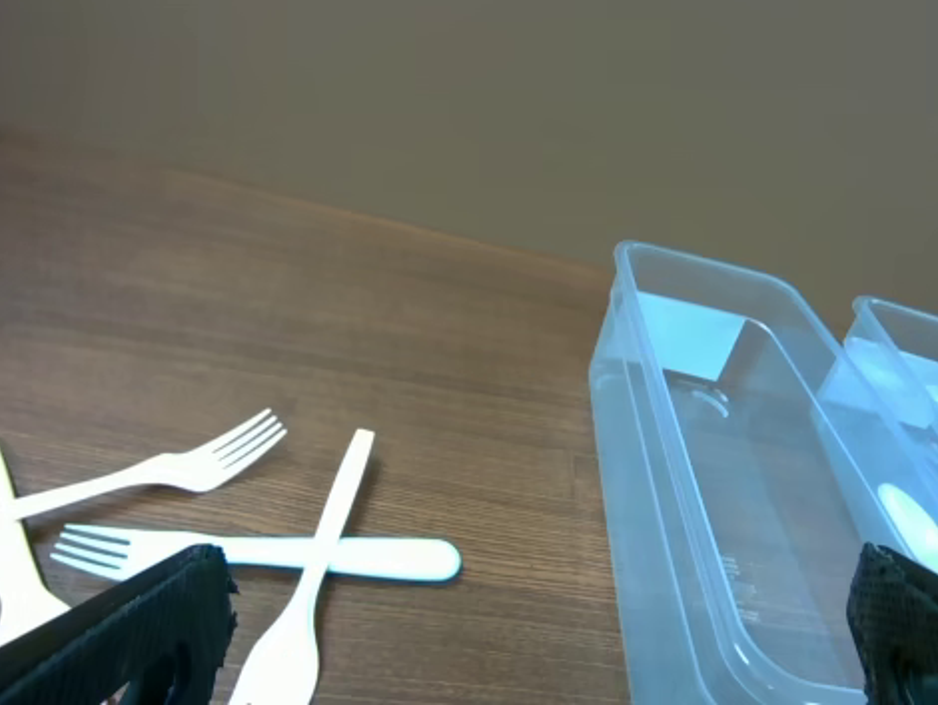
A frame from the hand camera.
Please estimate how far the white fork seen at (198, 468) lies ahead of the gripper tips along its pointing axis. About 17.5 centimetres.
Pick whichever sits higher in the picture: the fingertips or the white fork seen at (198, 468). The white fork seen at (198, 468) is higher in the picture.
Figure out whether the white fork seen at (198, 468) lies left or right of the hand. Pretty sure it's left.
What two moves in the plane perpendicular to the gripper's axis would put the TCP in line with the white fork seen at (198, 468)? Shift 16.2 centimetres to the left and 11.2 centimetres down.
